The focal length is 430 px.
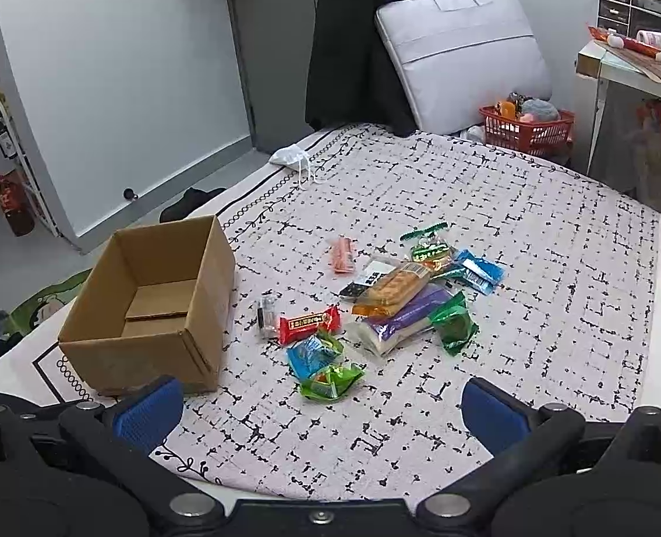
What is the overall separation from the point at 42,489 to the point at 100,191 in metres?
1.650

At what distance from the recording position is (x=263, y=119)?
72.54 inches

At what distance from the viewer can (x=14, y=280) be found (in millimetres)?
1378

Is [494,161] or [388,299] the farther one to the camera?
[494,161]

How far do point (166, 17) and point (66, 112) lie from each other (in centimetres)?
52.3

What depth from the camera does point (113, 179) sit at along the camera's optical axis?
1.477m

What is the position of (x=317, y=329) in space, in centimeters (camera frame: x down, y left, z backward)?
(6.7, 1.5, -47.3)

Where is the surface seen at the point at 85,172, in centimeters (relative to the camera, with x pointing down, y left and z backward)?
(-35.0, 88.2, -137.1)

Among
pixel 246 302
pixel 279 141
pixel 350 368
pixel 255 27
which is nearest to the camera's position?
pixel 350 368

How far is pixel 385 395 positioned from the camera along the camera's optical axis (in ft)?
1.336

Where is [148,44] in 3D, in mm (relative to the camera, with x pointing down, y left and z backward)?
(-834, 670, -1359)

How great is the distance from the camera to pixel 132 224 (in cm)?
157.2

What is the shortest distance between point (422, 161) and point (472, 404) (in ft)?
2.230

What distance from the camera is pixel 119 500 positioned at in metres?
0.052

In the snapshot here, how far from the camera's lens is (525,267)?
1.707 feet

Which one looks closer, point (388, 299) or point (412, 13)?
point (388, 299)

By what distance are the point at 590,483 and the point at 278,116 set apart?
6.131ft

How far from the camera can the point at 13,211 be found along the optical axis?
1.534 metres

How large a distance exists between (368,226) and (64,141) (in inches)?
48.03

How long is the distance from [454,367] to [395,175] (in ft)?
1.312

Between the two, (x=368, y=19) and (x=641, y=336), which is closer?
(x=641, y=336)

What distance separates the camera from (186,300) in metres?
0.548

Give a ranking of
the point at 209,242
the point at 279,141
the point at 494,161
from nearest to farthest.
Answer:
1. the point at 209,242
2. the point at 494,161
3. the point at 279,141
